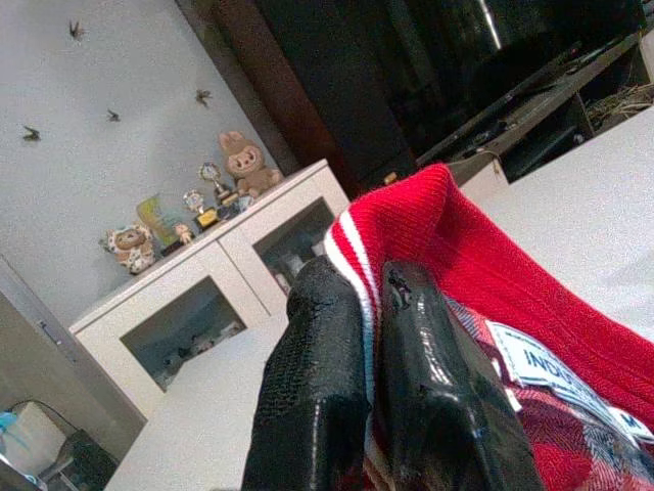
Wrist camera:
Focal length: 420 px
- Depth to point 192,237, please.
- 130.9 cm
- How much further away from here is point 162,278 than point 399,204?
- 91.3 cm
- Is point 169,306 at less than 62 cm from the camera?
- Nope
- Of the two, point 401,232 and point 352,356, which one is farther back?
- Point 401,232
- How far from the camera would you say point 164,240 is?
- 130.7 cm
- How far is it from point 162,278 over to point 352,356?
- 103.6 cm
